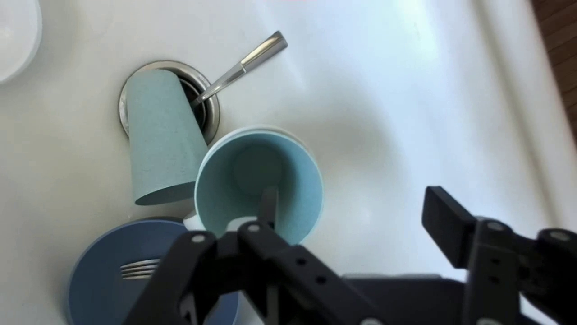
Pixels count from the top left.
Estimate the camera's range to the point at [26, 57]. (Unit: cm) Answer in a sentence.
The depth of the point at [26, 57] is 32.2 cm.
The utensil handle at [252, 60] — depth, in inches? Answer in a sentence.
The depth of the utensil handle at [252, 60] is 14.9 in.
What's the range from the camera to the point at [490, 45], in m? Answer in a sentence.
The point at [490, 45] is at a depth of 0.207 m.
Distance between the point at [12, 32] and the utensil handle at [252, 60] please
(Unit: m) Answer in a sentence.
Measured in 3D, the distance from the point at [12, 32] to the utensil handle at [252, 60] is 0.231 m.
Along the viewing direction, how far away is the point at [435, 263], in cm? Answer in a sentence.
From the viewpoint of this photo, the point at [435, 263] is 39.4 cm away.
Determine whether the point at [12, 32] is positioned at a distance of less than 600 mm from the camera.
yes
